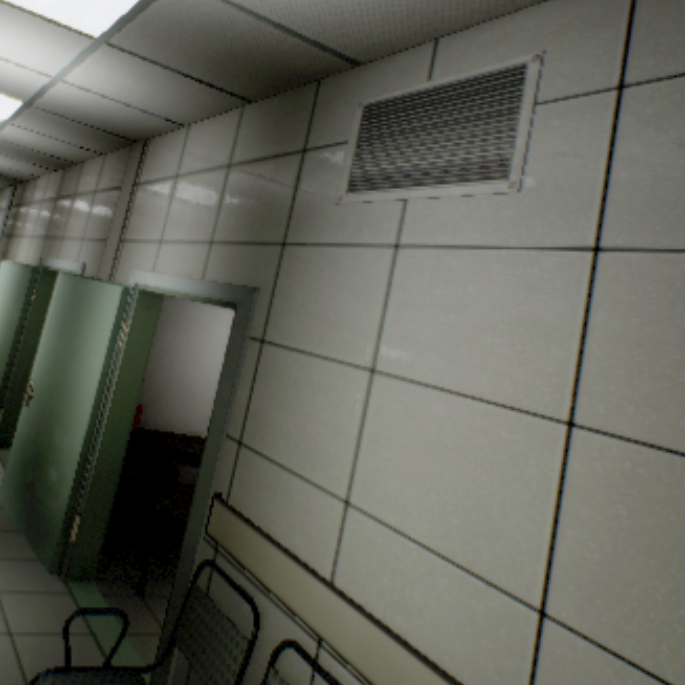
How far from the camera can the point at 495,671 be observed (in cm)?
213

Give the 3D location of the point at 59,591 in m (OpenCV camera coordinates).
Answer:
(-1.91, 1.63, 4.57)

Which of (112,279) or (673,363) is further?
(112,279)

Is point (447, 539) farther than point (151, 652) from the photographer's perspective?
No

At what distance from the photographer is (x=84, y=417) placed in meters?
4.75

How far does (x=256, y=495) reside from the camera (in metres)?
3.13

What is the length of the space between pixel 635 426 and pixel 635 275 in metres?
0.39

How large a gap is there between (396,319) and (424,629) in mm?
986

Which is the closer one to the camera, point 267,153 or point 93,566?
point 267,153

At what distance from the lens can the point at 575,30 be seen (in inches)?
85.9

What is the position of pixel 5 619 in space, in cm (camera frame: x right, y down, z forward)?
(-201, 161, 402)

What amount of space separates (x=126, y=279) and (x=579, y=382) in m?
3.76

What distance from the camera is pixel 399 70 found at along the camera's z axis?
9.28 feet

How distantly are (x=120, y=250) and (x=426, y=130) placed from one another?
11.0ft

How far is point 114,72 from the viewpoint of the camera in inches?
144

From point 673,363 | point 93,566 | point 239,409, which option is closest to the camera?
point 673,363

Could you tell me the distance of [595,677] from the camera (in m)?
1.92

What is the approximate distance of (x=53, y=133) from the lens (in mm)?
5586

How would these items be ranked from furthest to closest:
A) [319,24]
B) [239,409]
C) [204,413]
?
[204,413]
[239,409]
[319,24]

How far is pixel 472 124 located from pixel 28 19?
2344 millimetres

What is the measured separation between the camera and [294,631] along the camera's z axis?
9.16 ft

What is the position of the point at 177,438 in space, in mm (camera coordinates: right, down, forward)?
(-1417, 779, 5709)

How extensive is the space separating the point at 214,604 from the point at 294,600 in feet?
1.58
